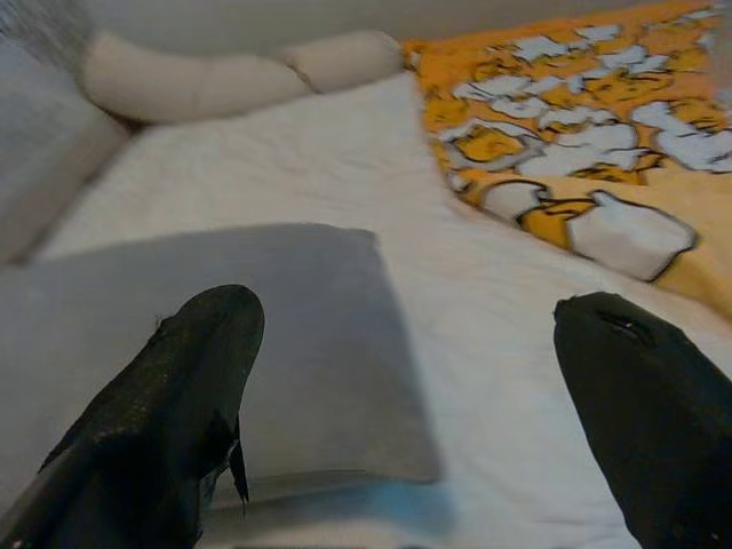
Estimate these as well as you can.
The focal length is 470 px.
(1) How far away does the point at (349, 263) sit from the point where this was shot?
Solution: 35.5 centimetres
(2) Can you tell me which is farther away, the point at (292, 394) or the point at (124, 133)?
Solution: the point at (124, 133)
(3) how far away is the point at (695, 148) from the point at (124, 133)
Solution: 106.1 centimetres
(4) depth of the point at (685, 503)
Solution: 6.3 centimetres
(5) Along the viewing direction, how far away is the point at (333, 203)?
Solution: 66.8 centimetres
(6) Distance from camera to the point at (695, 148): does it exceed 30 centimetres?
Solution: yep
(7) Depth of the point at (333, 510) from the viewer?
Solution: 31.4 centimetres
